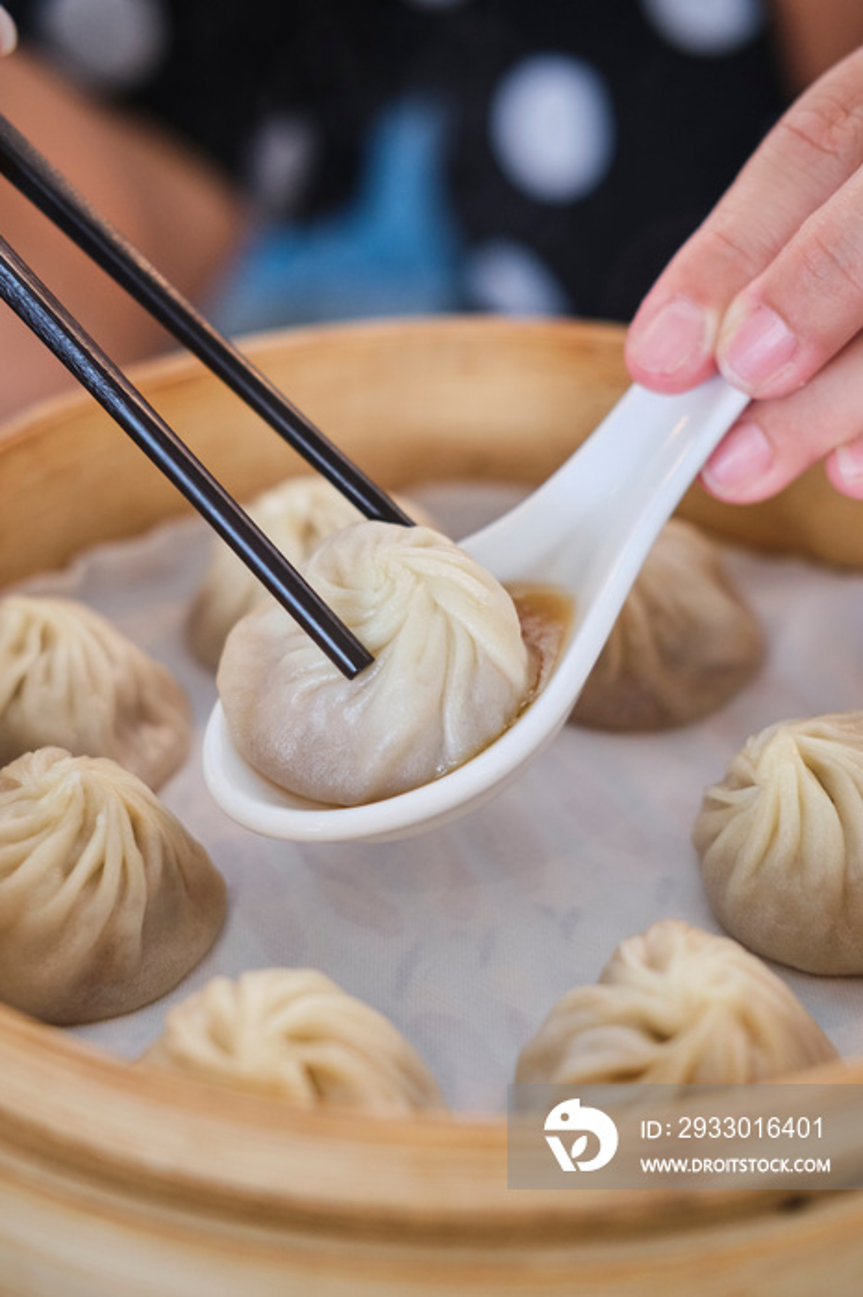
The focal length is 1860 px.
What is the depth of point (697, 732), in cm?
36.1
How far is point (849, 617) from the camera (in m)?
0.380
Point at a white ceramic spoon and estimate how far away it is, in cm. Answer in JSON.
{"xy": [526, 549], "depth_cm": 34.0}
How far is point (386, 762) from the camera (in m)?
0.295
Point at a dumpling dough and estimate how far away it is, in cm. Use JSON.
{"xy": [675, 1019], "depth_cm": 27.1}
